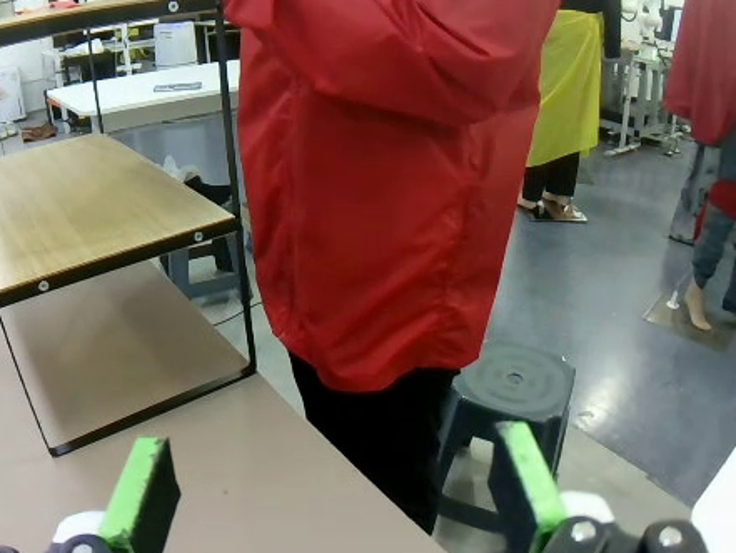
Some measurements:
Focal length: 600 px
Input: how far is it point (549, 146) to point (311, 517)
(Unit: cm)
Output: 280.6 cm
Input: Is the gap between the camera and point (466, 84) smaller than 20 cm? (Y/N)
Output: N
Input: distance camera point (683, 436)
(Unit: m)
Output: 1.656 m
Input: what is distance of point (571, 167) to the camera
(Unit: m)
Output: 3.113 m
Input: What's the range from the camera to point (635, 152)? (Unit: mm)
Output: 4324 mm
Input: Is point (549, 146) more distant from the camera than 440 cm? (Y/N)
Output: N
